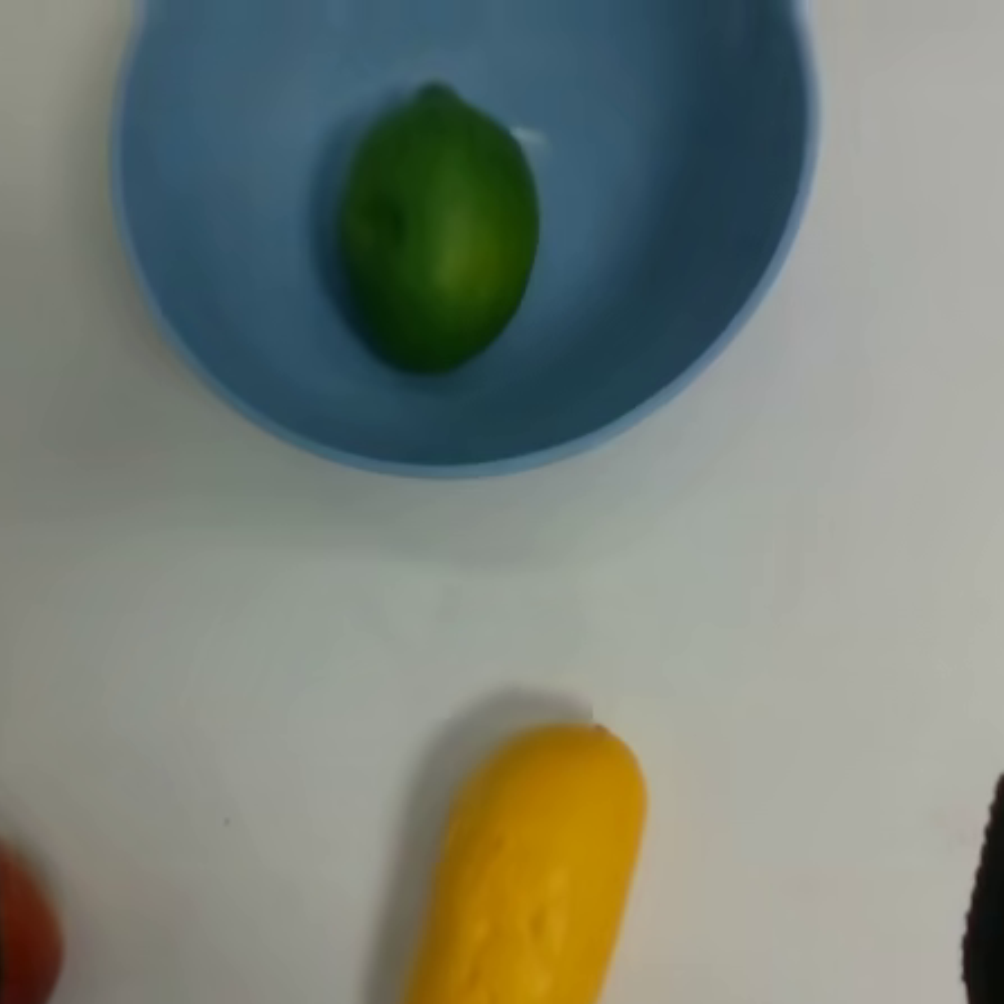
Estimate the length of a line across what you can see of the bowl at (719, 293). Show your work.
Physical span ≈ 17.5 cm
Edges: (124, 238), (793, 238)
Span in pixels = 793 - 124 = 669 px
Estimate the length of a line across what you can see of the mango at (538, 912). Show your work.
Physical span ≈ 5.4 cm
Edges: (431, 883), (618, 934)
Span in pixels = √((618 - 431)² + (934 - 883)²) = 194 px
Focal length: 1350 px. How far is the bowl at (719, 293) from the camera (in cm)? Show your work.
Distance = focal length × physical span / span in pixels = 1350 × 17.5 / 669 = 35.3 cm
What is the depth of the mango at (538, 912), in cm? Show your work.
Distance = focal length × physical span / span in pixels = 1350 × 5.4 / 194 = 37.6 cm
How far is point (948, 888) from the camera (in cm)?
40.4
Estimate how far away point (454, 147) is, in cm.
37.4
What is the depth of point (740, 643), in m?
0.420
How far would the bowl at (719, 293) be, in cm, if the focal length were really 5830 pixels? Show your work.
Distance = focal length × physical span / span in pixels = 5830 × 17.5 / 669 = 152.5 cm
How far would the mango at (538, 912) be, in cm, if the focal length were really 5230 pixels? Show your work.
Distance = focal length × physical span / span in pixels = 5230 × 5.4 / 194 = 145.6 cm
